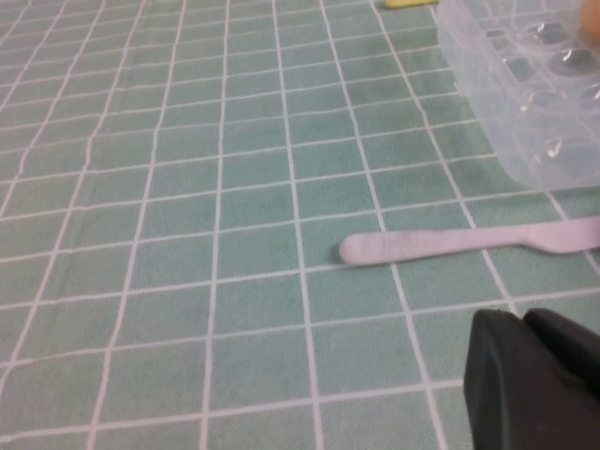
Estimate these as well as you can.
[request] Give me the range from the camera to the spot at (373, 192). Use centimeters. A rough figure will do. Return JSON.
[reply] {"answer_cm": 34}
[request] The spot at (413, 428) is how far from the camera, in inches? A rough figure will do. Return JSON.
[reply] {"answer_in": 9}
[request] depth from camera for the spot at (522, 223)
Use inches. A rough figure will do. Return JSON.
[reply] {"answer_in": 12}
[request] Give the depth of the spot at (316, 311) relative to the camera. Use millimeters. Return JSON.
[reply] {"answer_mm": 278}
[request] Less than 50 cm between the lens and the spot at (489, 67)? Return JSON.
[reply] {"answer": true}
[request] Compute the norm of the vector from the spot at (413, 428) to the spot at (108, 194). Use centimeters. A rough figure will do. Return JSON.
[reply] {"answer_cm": 25}
